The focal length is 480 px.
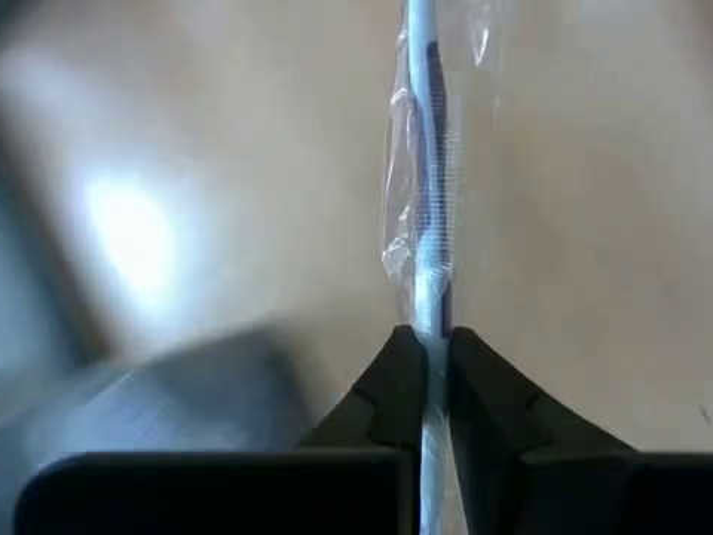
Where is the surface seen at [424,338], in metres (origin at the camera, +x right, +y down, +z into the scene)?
(0.014, 0.014, 0.095)

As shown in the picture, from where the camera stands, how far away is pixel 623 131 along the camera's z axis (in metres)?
0.148

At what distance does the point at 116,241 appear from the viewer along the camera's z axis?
0.867 ft

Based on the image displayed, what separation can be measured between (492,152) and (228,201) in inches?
4.79

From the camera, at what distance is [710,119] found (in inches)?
5.37

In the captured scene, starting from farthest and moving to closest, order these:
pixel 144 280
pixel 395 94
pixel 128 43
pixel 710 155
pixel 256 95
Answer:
pixel 144 280
pixel 128 43
pixel 256 95
pixel 395 94
pixel 710 155

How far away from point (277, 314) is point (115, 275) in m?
0.105

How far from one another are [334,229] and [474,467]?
0.456 ft

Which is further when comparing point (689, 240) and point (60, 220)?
point (60, 220)

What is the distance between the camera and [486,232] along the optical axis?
17.4 centimetres

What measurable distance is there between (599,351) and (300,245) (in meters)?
0.127

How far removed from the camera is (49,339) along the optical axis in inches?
11.37

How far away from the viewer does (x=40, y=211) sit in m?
0.287

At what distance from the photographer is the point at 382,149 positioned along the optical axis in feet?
0.613

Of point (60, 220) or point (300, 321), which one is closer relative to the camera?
point (300, 321)

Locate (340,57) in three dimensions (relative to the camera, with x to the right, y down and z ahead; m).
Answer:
(-0.006, -0.081, 0.188)

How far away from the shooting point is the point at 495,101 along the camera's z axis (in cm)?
16.4

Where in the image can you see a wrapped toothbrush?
[428, 179]
